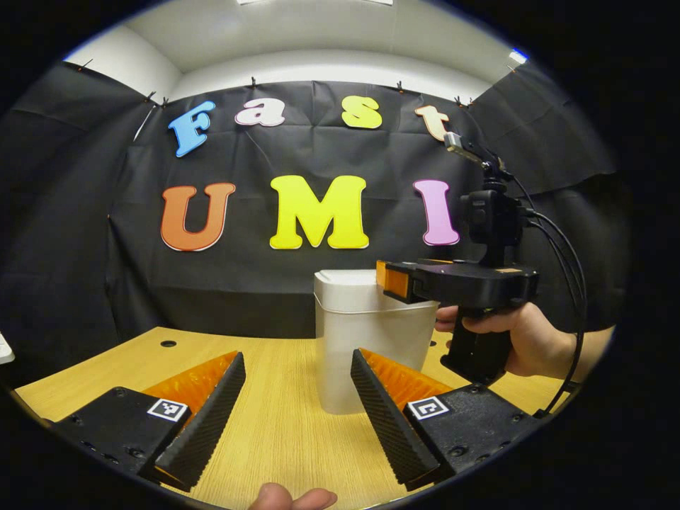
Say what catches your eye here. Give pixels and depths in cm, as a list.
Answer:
- wooden table (276, 424): 25.5 cm
- white desktop bin (358, 340): 28.5 cm

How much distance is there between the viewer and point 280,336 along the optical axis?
2.163ft

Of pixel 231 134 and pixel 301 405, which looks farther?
pixel 231 134

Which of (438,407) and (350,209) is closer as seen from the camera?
(438,407)

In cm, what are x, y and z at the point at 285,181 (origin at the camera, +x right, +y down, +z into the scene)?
(-18.1, -29.3, 73.7)

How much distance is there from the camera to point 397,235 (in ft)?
2.662

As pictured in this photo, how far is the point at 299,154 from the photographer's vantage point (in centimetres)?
75.3

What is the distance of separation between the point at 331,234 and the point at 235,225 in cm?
32.8

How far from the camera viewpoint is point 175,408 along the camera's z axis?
0.163ft

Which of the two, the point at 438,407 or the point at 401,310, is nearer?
the point at 438,407

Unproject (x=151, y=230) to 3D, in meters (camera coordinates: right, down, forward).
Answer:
(-0.671, -0.109, 0.607)

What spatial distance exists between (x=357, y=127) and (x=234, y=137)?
498 mm

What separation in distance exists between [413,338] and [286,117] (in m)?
0.935

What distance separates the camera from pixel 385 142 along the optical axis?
0.818 meters

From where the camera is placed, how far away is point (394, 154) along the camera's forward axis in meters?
0.817

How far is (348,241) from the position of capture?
2.546ft

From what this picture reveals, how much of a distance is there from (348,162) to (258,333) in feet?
2.484

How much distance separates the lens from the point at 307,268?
2.379 ft
